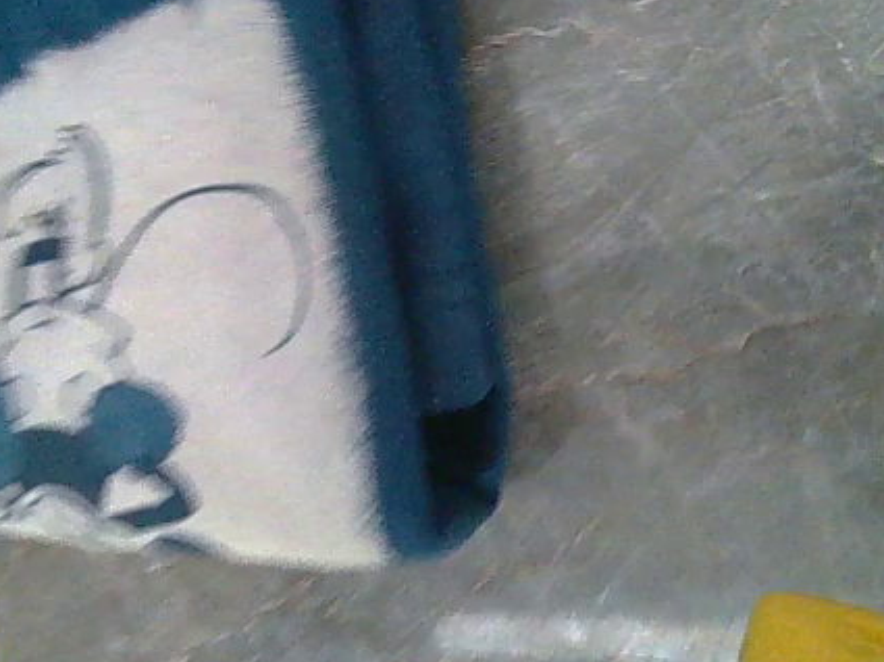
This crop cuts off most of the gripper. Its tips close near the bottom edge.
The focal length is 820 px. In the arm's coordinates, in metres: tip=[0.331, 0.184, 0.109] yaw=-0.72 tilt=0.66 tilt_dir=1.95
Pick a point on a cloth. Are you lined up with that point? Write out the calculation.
Cloth: at (179, 307)
Going straight down, the gripper lands at: (608, 441)
Error right in the picture ≈ -0.070 m
Error up in the picture ≈ 0.027 m
Picture right, in the arm's axes = (cos(yaw), sin(yaw)) = (cos(-0.72), sin(-0.72)) = (0.752, -0.659)
Picture up, in the arm's axes = (-sin(yaw), cos(yaw)) = (0.659, 0.752)
Move = error right × picture right + error up × picture up = -0.070 × (0.752, -0.659) + 0.027 × (0.659, 0.752) = (-0.035, 0.066) m
Goal = tip + move = (0.331, 0.184) + (-0.035, 0.066) = (0.296, 0.250) m
Length of the move = √((-0.035)² + 0.066²) = 0.075 m
Lined up (within 0.02 m)? 0.075 ≥ 0.02, so no
